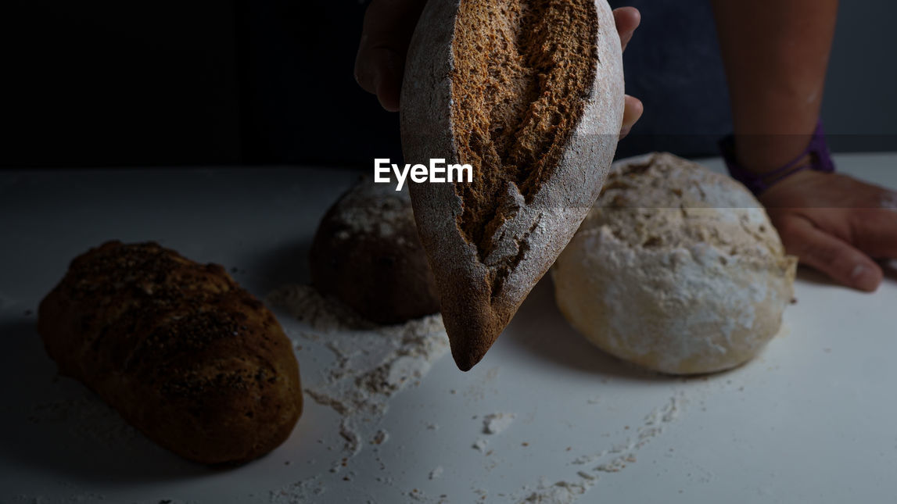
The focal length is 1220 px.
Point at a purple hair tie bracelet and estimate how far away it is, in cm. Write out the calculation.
Location: (783, 171)
Edge pixels: (728, 169), (830, 155)
Size in pixels = √((830 - 728)² + (169 - 155)²) = 103 px
True size ≈ 8.1 cm
Distance = focal length · true size / size in pixels = 1220 · 8.1 / 103 = 95.9 cm
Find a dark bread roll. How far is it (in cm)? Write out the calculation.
Location: (174, 351)
Edge pixels: (62, 279), (292, 427)
Size in pixels = √((292 - 62)² + (427 - 279)²) = 274 px
True size ≈ 15.7 cm
Distance = focal length · true size / size in pixels = 1220 · 15.7 / 274 = 69.9 cm
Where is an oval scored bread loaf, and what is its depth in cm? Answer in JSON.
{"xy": [508, 116], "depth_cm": 59.6}
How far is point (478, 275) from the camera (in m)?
0.555
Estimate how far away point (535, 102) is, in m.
0.589
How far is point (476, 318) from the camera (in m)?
0.552
